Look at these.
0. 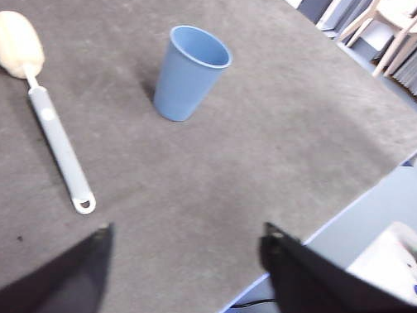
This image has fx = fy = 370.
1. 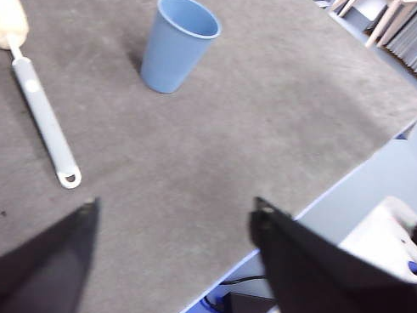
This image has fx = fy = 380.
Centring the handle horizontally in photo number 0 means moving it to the right.
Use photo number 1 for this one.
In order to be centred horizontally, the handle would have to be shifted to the right.
